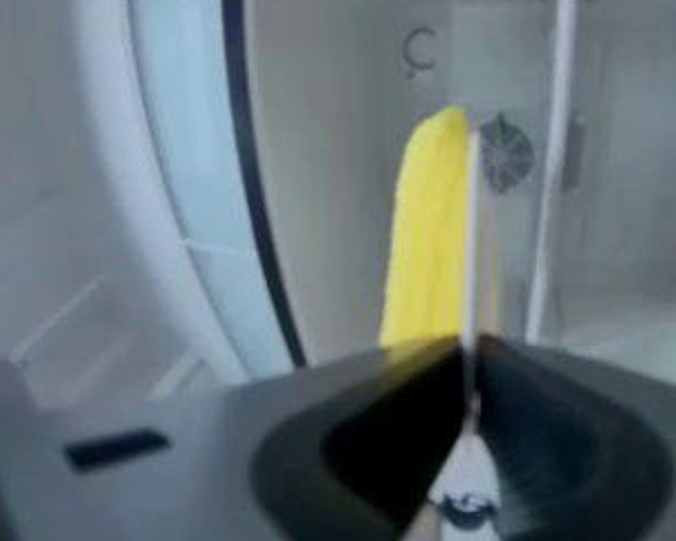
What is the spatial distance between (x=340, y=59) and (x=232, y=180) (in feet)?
3.373

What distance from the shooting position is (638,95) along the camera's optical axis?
0.689 ft

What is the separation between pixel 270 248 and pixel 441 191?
16.1 cm

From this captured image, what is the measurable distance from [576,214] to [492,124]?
147mm

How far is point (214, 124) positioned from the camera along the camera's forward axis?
1.102m

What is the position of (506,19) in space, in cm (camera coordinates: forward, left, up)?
(24.2, -15.2, 24.7)

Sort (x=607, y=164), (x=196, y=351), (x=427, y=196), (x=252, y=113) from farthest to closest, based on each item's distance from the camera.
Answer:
1. (x=196, y=351)
2. (x=607, y=164)
3. (x=252, y=113)
4. (x=427, y=196)

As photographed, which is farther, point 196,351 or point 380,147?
point 196,351

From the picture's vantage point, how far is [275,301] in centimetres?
29.8

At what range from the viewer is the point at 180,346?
2.271 meters

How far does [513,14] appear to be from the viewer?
0.236 meters

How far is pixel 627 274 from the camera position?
321 millimetres

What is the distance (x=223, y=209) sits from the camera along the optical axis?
4.330ft

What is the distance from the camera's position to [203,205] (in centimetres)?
136.5

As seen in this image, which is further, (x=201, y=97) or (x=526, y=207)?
(x=201, y=97)

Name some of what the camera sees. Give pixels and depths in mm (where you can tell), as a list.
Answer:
- plate (468, 263)
- corn (425, 230): 139 mm

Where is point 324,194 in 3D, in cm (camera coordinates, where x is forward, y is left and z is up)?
(28.7, 1.3, 6.3)

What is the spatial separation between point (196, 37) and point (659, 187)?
1.251m
